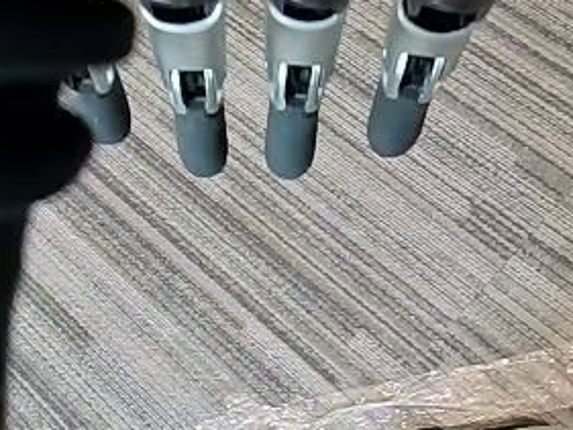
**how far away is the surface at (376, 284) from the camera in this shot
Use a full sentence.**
The surface at (376, 284) lies at roughly 60.2 centimetres from the camera.

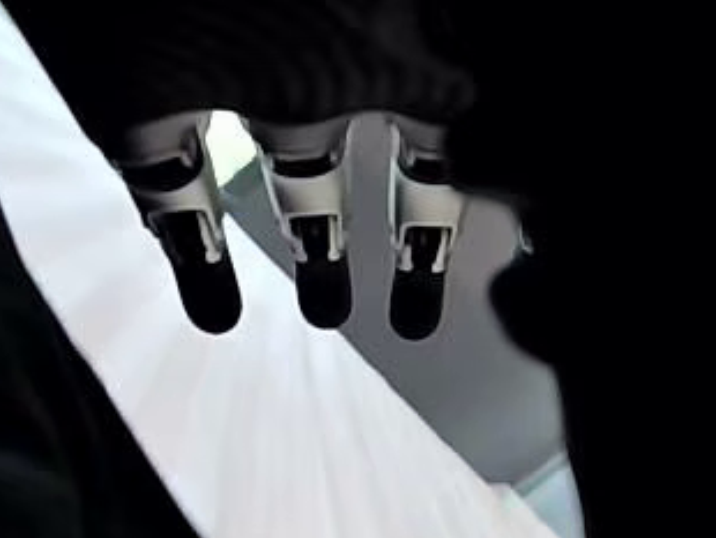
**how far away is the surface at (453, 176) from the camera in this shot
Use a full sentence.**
The surface at (453, 176) lies at roughly 7.4 centimetres from the camera.

